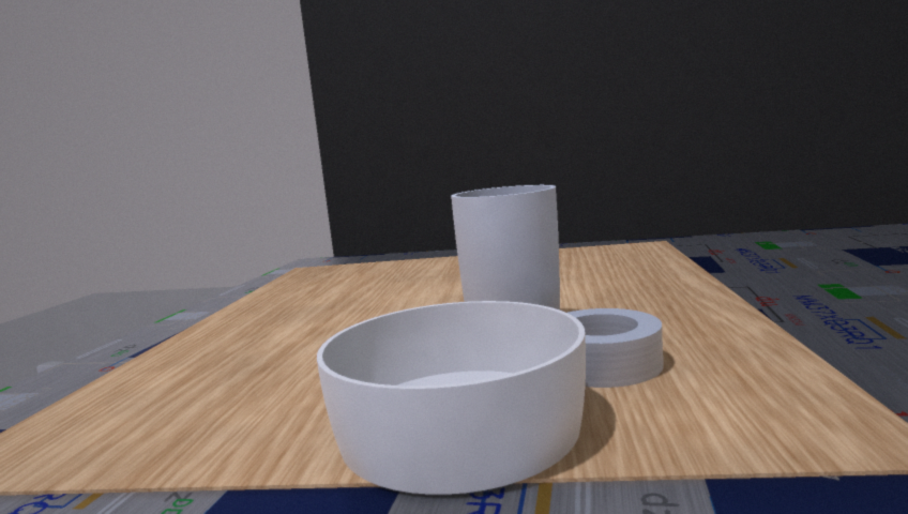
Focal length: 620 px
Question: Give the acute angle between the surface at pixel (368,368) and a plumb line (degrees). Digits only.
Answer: 6

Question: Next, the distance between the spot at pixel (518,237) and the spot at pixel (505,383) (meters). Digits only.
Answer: 0.123

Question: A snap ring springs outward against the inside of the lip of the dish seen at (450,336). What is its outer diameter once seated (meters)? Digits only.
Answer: 0.092

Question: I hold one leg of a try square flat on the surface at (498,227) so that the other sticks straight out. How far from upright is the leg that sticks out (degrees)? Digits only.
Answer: 89

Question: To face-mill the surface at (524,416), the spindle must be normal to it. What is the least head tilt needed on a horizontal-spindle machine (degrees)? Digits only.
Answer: 4

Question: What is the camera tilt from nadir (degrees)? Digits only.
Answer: 80

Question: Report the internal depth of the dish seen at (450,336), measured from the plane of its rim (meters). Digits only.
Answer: 0.030

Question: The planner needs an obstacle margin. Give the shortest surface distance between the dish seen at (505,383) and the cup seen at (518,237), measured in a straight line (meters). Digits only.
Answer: 0.031

